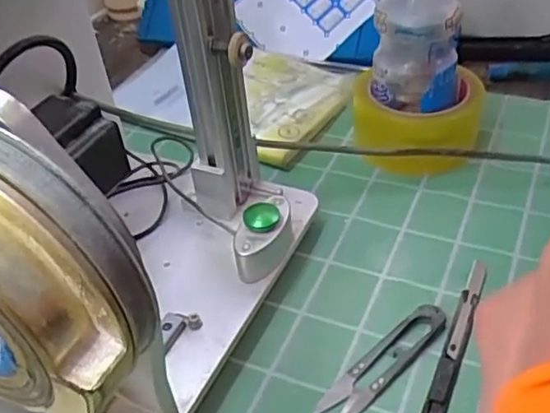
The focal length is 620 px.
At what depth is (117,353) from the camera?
21.0 cm

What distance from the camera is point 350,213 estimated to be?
456 millimetres

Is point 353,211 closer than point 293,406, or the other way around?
point 293,406

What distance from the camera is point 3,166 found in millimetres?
191

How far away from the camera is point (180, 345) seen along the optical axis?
35.5cm

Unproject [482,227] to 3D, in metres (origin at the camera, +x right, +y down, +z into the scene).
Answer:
(0.146, 0.015, 0.435)

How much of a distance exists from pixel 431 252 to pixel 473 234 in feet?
0.112

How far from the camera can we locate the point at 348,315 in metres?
0.387

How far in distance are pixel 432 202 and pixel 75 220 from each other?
0.318 meters

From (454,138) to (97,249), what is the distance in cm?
33.8

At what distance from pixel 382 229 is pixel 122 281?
0.269 meters

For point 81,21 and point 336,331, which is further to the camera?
point 81,21

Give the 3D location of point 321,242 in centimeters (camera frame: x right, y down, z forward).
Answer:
(3.3, 2.5, 43.7)

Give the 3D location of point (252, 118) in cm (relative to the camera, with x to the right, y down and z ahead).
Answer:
(-1.9, -7.7, 54.0)

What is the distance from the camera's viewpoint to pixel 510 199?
0.452m

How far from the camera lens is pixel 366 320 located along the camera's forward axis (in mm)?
383

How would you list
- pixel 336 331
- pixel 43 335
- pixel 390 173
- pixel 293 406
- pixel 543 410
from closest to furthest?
pixel 543 410, pixel 43 335, pixel 293 406, pixel 336 331, pixel 390 173

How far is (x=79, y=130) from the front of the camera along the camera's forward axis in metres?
0.355

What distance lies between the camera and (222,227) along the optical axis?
0.420 metres

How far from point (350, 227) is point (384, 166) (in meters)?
0.070

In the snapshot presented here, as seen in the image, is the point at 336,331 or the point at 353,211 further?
the point at 353,211

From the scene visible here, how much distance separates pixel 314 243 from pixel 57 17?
0.735 feet

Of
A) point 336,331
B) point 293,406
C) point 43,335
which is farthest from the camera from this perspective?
point 336,331
